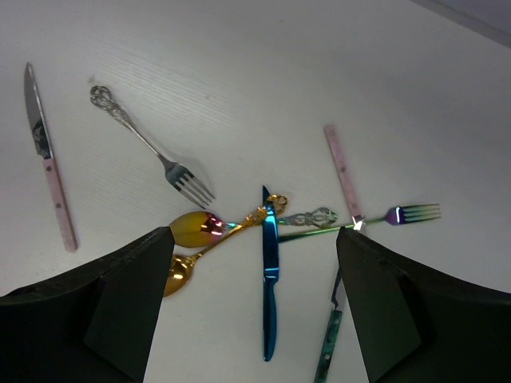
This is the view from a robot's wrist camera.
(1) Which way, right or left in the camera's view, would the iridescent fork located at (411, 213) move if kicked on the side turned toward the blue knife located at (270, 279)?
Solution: Right
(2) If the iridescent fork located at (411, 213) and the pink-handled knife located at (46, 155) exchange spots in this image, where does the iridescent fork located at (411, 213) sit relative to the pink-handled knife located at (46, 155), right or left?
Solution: Left
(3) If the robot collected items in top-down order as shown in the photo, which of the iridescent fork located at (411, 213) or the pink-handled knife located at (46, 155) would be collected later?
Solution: The iridescent fork
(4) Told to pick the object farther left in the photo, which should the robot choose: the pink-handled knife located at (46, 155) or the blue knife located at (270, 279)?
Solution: The pink-handled knife
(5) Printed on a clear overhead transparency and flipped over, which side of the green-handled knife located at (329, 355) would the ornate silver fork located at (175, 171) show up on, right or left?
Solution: Right
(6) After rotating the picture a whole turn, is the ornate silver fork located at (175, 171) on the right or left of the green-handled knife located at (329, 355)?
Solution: Left
